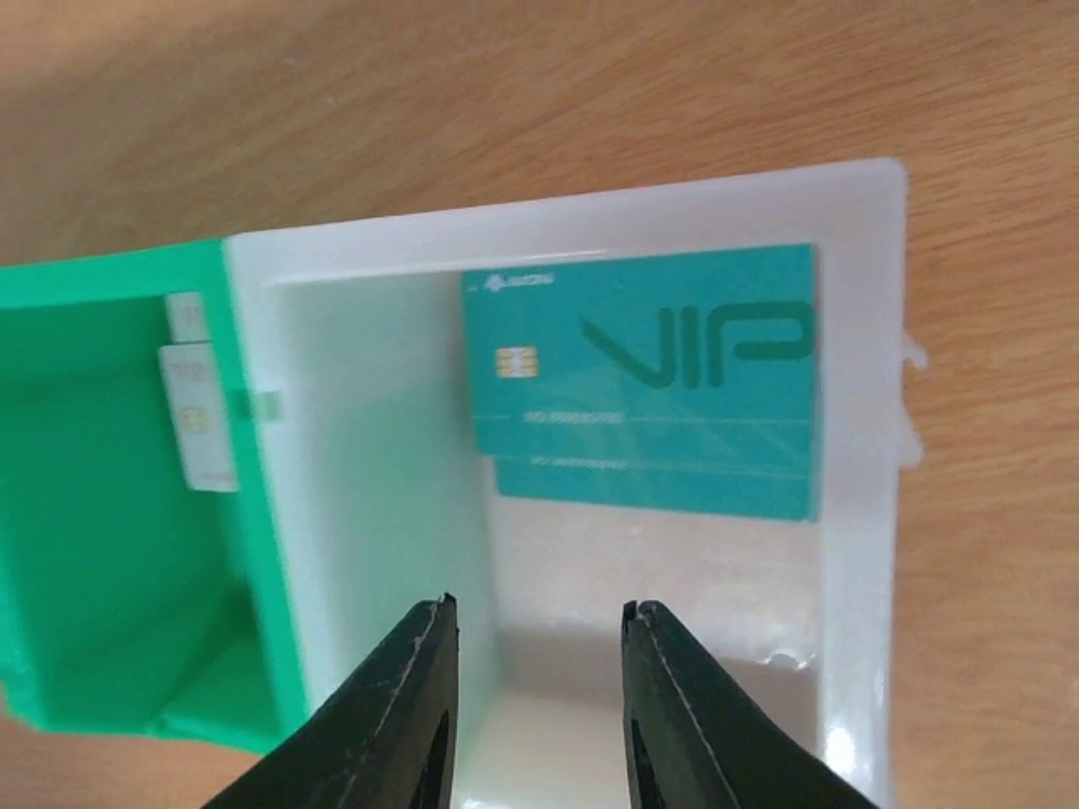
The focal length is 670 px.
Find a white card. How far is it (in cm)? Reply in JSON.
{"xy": [189, 369], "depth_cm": 23.1}
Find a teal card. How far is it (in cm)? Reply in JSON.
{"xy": [643, 383], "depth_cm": 17.1}
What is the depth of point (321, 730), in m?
0.060
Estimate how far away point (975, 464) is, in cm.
16.0
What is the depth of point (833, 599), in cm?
10.4
